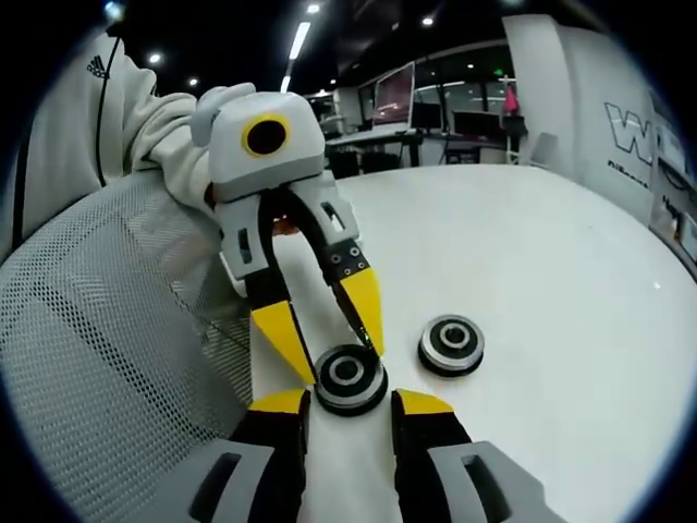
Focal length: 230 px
| depth of the point at (411, 289) | 0.20 meters |
| distance from camera to the point at (252, 293) | 0.12 meters |
| estimated depth of the point at (447, 120) | 2.90 meters |
| range to the point at (206, 123) | 0.10 meters |
| depth to the point at (221, 154) | 0.10 meters |
| distance from the point at (221, 154) to the point at (411, 289) | 0.18 meters |
| Distance (the point at (252, 293), the point at (406, 408)) | 0.10 meters |
